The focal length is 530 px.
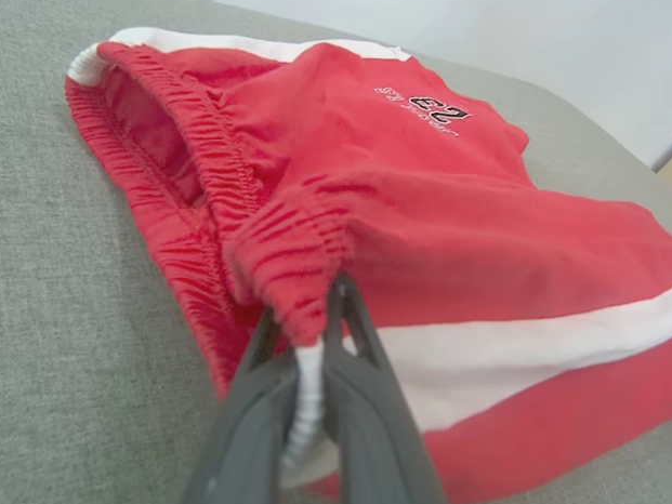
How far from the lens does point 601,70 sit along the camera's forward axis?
96.5 cm

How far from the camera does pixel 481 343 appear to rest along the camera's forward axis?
6.55 inches

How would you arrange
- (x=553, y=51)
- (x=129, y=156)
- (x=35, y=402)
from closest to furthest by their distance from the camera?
(x=35, y=402) → (x=129, y=156) → (x=553, y=51)

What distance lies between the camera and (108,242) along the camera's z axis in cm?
16.9

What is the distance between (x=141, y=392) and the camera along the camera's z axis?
0.142 m

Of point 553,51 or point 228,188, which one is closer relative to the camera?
point 228,188

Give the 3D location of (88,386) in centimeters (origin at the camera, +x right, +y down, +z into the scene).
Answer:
(-6.7, 3.6, 13.6)

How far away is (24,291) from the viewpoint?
14.4 cm

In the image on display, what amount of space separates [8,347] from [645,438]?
0.870 ft

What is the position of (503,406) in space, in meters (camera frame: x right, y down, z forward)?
(0.055, 0.051, 0.172)

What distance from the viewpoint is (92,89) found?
0.206m

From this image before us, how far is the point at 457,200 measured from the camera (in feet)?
0.559

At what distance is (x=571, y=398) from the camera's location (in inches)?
7.54

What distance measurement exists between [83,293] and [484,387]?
0.128 meters

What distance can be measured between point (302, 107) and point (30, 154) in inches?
4.14

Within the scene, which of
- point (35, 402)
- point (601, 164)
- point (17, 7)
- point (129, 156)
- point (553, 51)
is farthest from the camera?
point (553, 51)

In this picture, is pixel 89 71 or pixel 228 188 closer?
pixel 228 188

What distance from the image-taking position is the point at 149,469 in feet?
0.426

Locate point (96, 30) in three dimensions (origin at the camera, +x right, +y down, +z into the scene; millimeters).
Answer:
(-124, -115, 267)

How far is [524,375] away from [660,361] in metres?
0.088

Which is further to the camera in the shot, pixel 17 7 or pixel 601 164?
pixel 601 164

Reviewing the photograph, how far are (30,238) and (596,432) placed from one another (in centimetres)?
21.0

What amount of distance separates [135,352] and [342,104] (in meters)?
0.143
